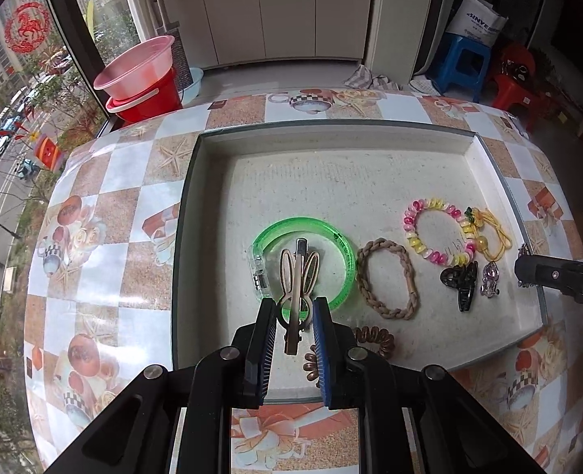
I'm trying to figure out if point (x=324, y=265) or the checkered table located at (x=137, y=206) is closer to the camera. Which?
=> point (x=324, y=265)
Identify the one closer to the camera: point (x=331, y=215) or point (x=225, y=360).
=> point (x=225, y=360)
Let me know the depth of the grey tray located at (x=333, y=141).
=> about 22.5 cm
